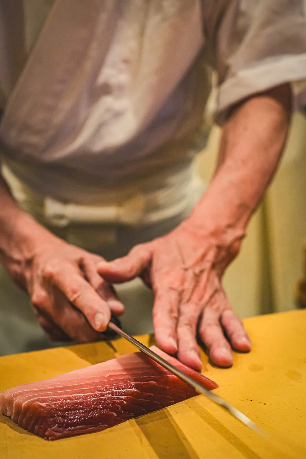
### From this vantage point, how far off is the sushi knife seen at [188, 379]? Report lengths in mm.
685 millimeters.

